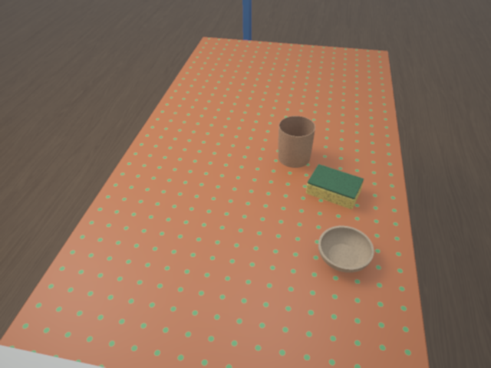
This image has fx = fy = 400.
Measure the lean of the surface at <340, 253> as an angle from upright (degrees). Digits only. 90
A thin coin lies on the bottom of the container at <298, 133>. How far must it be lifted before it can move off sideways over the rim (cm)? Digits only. 8.1
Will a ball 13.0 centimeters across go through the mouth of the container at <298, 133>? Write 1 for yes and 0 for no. 0
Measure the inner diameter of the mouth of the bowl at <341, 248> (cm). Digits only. 8.8
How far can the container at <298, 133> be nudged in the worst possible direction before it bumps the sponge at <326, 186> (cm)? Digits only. 4.0
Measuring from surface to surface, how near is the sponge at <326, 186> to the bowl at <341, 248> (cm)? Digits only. 7.2
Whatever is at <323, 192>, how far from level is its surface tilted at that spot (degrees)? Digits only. 89
